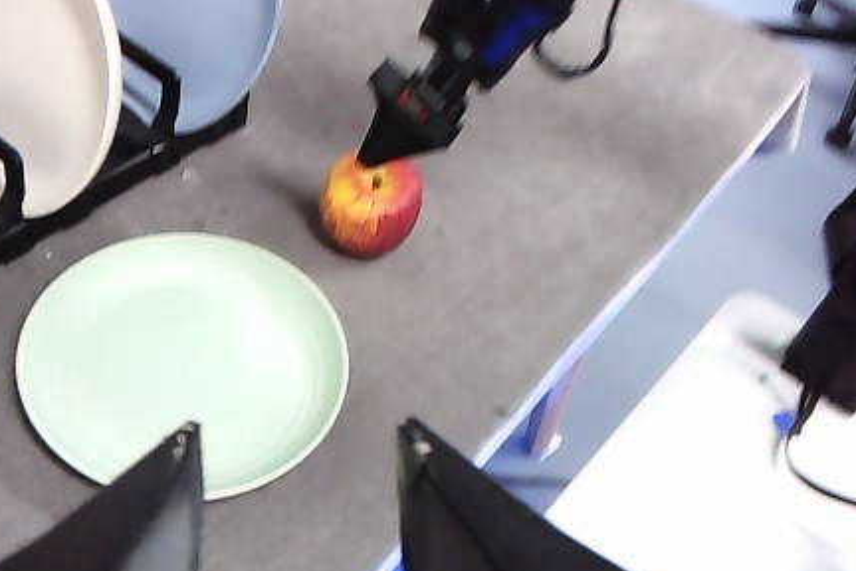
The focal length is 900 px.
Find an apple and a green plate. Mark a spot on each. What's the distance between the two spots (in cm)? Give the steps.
Apple: pixel (369, 207), depth ~ 61.6 cm
Green plate: pixel (161, 332), depth ~ 57.7 cm
Gap across the image ~ 16.0 cm
Depth gap = 61.6 - 57.7 = 3.9 cm
Straight-line distance = sqrt(gap across the image**2 + depth gap**2) = sqrt(16.0**2 + 3.9**2) = 16.5 cm
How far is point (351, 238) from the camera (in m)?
0.63
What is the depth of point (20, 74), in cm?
61.9
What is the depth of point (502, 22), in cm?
52.5
